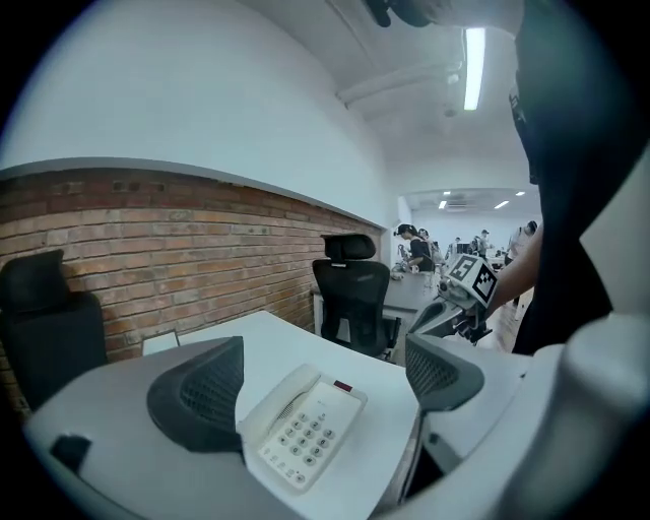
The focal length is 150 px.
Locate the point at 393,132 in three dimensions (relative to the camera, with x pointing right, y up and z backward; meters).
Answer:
(1.190, 2.354, -2.225)

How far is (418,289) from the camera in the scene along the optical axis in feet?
3.749

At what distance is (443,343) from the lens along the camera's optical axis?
0.063m

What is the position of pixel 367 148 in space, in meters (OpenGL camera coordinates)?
(0.556, 1.621, -1.915)

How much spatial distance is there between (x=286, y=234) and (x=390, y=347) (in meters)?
1.155

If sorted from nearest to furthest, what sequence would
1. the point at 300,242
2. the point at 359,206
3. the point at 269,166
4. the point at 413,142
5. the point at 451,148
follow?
the point at 269,166, the point at 300,242, the point at 359,206, the point at 451,148, the point at 413,142

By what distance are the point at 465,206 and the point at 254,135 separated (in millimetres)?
5754

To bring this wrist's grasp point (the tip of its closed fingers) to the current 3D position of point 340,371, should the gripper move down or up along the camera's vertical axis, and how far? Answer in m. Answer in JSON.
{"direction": "down", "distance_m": 0.272}

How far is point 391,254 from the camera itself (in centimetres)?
285.7

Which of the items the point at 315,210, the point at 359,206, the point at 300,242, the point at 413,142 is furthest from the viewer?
the point at 413,142

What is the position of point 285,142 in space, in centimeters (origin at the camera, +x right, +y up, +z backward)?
(-26.4, 72.2, -79.1)

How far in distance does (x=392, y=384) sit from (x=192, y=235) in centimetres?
92.6

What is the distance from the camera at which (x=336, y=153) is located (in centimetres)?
126.1

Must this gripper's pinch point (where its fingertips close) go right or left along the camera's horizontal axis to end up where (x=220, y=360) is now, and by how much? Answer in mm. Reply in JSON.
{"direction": "left", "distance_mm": 58}

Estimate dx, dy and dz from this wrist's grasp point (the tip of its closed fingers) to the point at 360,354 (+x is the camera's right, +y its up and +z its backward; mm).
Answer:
(95, -261, -346)

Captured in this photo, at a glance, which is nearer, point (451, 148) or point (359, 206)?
point (359, 206)

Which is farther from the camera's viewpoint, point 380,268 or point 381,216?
point 381,216

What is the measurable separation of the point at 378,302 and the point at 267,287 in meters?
0.665

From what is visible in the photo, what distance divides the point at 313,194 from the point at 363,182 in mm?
1039

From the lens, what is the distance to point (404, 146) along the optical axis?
246.5cm

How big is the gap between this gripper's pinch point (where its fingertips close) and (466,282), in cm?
25.8

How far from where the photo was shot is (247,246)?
78.7 centimetres

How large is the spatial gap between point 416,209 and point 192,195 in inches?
228.48

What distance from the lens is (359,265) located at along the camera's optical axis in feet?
2.687

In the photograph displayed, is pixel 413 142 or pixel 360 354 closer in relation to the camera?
pixel 360 354

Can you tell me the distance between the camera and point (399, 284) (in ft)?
4.337

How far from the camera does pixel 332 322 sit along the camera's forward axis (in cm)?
103.0
